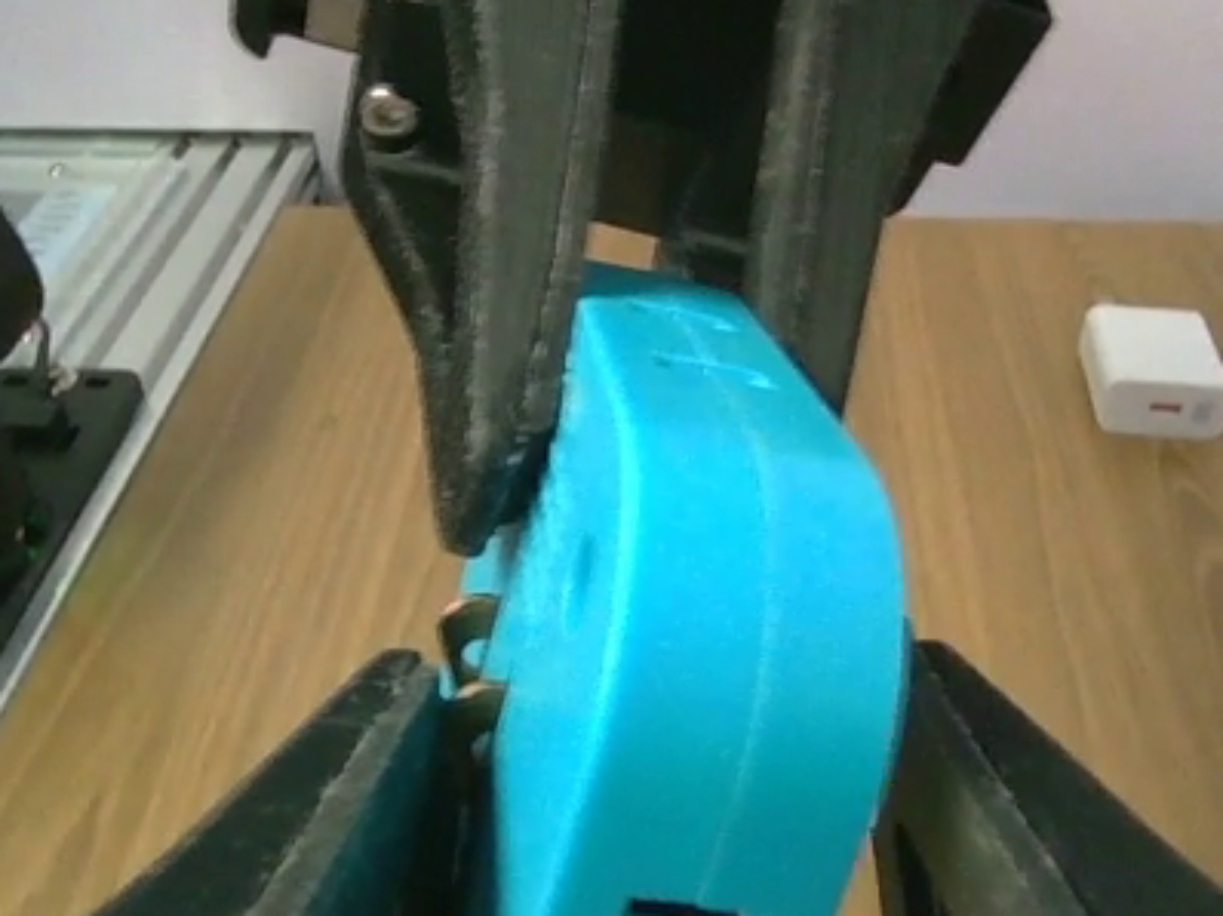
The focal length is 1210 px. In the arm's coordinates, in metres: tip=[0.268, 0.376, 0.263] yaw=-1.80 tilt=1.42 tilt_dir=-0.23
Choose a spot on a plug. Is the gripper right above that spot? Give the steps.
Plug: pixel (1160, 385)
Going straight down, the gripper lands at: (668, 713)
Error right in the picture ≈ 0.201 m
Error up in the picture ≈ 0.310 m
Picture right, in the arm's axes = (cos(yaw), sin(yaw)) = (cos(-1.80), sin(-1.80)) = (-0.227, -0.974)
Picture up, in the arm's axes = (-sin(yaw), cos(yaw)) = (0.974, -0.227)
Move = error right · picture right + error up · picture up = 0.201 · (-0.227, -0.974) + 0.310 · (0.974, -0.227) = (0.256, -0.266) m
Goal = tip + move = (0.268, 0.376) + (0.256, -0.266) = (0.524, 0.110) m
Distance to move = √(0.256² + (-0.266)²) = 0.369 m
Lined up (within 0.02 m)? 0.369 ≥ 0.02, so no
